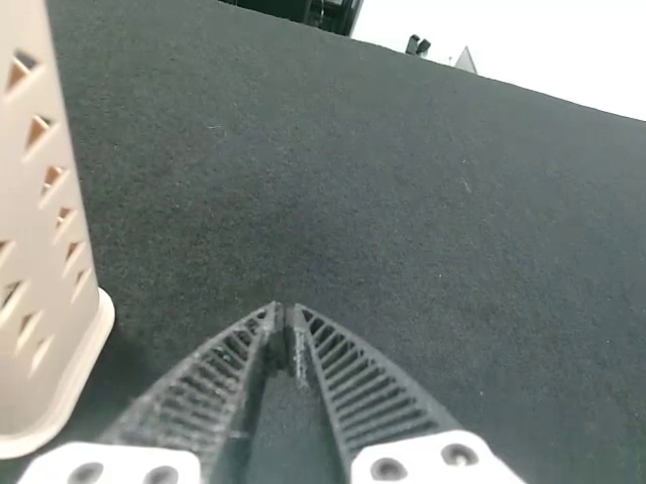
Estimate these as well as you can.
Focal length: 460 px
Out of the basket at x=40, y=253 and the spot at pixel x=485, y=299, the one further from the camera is the spot at pixel x=485, y=299.
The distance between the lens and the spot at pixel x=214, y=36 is 37.5 centimetres.
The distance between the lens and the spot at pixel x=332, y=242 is 26.8 centimetres.
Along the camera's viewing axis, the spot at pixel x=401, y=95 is 39.1 centimetres out.
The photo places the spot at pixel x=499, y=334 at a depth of 25.5 centimetres.
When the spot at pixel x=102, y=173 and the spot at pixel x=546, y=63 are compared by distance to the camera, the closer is the spot at pixel x=102, y=173.
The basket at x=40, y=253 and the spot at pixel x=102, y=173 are 14.1 centimetres apart.
